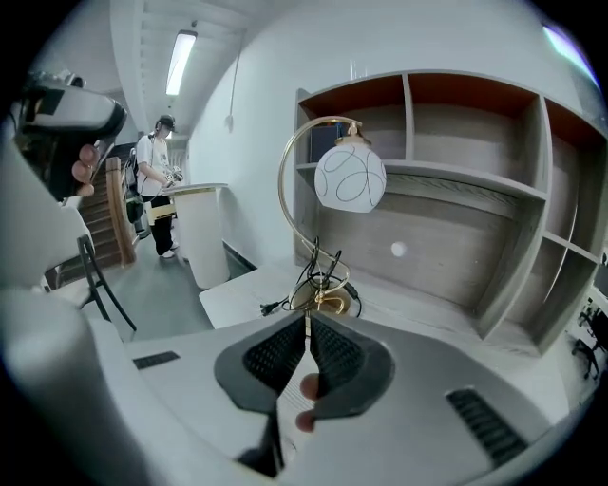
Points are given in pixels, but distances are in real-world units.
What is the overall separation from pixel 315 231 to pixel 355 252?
16.4cm

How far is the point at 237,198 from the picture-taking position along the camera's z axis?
1.04 m

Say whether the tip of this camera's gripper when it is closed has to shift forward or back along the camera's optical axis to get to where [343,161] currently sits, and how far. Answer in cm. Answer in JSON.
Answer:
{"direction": "forward", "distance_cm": 8.0}

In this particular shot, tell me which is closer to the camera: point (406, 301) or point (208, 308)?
point (208, 308)

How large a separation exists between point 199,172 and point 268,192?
6.563 feet

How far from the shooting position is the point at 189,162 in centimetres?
247.5

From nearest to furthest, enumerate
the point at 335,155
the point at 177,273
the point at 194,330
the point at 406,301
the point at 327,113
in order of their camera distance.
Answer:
the point at 335,155
the point at 406,301
the point at 327,113
the point at 194,330
the point at 177,273

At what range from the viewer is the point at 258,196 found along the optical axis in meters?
0.83

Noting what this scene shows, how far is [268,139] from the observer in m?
0.66

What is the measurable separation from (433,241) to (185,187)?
3.564ft

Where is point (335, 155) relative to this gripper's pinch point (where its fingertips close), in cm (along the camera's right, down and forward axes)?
(5.0, -18.3, 8.7)

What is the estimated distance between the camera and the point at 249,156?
808 mm

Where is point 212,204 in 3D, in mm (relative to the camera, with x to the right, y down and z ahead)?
(-607, -241, 809)

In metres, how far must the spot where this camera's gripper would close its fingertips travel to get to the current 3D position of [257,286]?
0.31

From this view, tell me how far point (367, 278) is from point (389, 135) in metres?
0.42

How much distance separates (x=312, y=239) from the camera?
530mm

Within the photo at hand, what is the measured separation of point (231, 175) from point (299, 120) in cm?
94.5

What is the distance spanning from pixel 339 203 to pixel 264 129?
77.3cm

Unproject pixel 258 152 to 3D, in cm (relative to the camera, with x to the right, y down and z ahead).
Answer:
(-28.1, -52.4, 73.6)

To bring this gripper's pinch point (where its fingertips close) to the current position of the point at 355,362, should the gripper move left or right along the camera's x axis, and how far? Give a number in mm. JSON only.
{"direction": "right", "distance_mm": 32}

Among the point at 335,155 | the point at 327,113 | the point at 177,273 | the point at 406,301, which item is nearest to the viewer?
the point at 335,155

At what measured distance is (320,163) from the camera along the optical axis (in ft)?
0.71

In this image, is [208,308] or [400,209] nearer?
[208,308]

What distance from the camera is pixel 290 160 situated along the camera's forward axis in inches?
23.43

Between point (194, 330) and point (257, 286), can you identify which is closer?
point (257, 286)

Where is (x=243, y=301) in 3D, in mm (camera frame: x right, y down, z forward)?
(-154, 144, 319)

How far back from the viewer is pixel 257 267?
1075 millimetres
